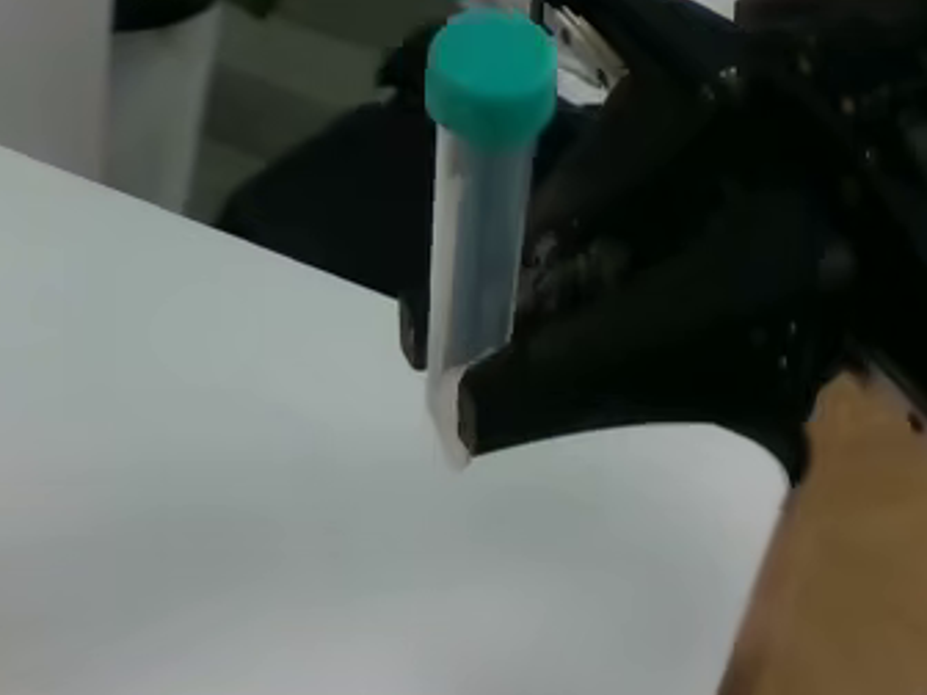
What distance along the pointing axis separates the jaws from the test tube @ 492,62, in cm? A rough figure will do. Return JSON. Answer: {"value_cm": 17}
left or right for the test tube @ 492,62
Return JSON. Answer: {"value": "right"}
